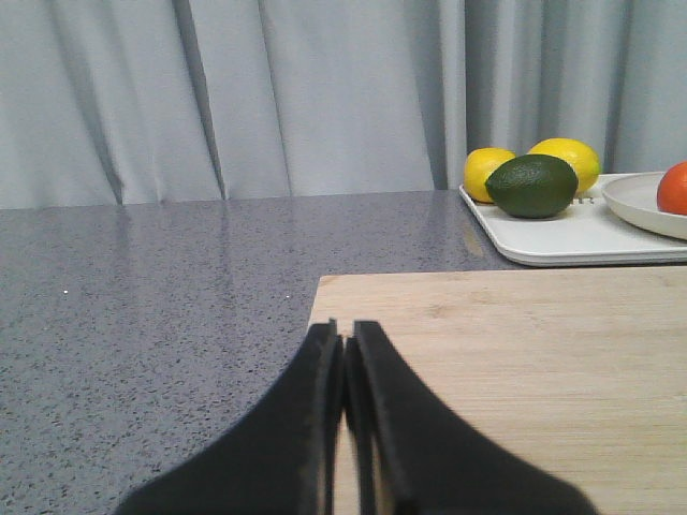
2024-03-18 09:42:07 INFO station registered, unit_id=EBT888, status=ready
Question: Compute the depth of the tray at pixel (558, 243) in camera coordinates.
Answer: That's 471mm.

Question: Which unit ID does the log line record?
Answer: The log line records the unit ID EBT888.

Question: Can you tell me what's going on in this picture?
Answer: A dark gripper reaches over a pale wooden board on a speckled grey surface, with yellow, dark green and red produce-like items on white dishware near a pale curtain.

Question: How long would a straight line from the tray at pixel (558, 243) to the spot at (512, 483) be?
Answer: That's roughly 445mm.

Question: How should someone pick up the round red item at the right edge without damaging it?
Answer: Gently, with a light grip.

Question: Identify the one closer to the camera: the spot at (53, 208) or the spot at (216, 307).
Answer: Pretty sure it's the spot at (216, 307).

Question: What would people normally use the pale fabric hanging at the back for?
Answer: A curtain is normally used to block light or give privacy.

